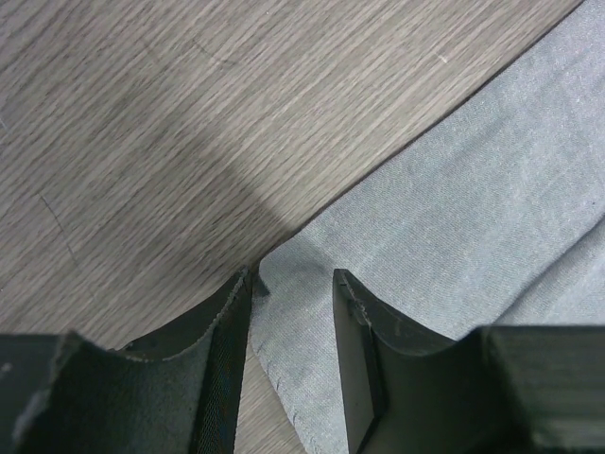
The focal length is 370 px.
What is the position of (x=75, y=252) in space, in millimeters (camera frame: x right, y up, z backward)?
(-84, -8, -135)

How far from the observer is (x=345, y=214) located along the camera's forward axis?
154 millimetres

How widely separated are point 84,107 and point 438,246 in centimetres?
15.1

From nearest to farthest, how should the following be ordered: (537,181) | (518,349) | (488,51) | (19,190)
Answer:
(518,349)
(19,190)
(488,51)
(537,181)

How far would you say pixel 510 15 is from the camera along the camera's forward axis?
0.145 metres

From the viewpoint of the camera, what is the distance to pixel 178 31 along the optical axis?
121 mm

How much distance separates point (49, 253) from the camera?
133 millimetres

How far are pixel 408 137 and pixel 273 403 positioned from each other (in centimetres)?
13.7

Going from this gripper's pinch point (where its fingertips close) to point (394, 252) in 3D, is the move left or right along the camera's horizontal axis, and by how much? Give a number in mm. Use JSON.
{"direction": "right", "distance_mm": 44}

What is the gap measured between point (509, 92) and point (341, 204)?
85mm

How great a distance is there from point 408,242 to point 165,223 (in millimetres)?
103

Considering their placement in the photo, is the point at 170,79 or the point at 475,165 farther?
the point at 475,165

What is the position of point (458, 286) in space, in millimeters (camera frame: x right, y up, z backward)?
(75, -28, -179)

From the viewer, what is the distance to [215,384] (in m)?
0.078

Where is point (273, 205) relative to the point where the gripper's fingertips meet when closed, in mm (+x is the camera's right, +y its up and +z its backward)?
(-8, 27, 2)

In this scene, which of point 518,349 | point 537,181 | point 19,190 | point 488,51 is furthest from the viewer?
point 537,181

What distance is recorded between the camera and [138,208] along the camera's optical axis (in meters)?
0.136

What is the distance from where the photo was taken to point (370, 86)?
141 millimetres

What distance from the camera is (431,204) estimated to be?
0.533ft

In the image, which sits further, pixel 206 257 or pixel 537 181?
pixel 537 181

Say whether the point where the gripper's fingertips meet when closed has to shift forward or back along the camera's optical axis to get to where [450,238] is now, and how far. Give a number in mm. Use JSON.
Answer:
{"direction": "forward", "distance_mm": 21}

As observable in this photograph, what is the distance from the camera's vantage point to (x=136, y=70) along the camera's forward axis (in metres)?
0.121

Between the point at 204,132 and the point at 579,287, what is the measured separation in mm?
203

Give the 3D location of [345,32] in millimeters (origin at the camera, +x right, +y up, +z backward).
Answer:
(15, 71, -133)

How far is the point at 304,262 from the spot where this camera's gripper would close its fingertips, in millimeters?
10

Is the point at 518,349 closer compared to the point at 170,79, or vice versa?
the point at 518,349

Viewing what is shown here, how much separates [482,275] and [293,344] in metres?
0.098
